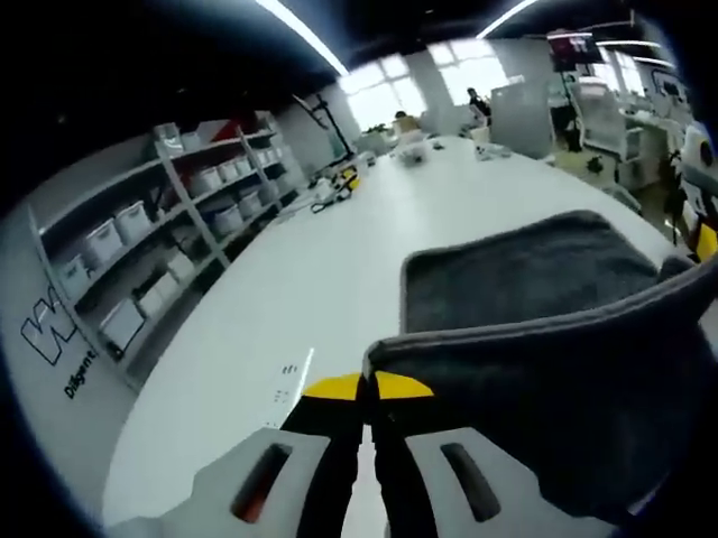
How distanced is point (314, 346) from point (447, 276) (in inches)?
8.00

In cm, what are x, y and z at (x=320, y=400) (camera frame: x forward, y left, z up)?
(8.1, 1.7, -5.1)

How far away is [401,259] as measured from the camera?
15.73 inches

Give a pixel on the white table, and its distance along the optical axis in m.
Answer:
[337,258], 0.511 m

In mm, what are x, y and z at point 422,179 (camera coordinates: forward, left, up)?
(742, -198, 294)

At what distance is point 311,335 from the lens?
0.334 m

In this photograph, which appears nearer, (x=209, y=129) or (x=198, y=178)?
(x=198, y=178)

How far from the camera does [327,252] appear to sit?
0.563m

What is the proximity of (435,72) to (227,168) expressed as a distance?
495.7cm

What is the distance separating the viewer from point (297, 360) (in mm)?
301

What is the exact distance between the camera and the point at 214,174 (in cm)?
258.4

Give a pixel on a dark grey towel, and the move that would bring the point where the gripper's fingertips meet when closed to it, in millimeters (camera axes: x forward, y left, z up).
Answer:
(527, 275), offset (112, -200, 42)

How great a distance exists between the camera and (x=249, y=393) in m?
0.277

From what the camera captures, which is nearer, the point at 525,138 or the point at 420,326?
the point at 420,326

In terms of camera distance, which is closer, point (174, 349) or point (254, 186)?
point (174, 349)

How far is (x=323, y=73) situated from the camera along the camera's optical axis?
4271mm

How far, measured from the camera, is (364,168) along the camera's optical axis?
128.0 cm

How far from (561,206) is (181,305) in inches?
122.69

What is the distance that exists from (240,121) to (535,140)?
536.6 centimetres
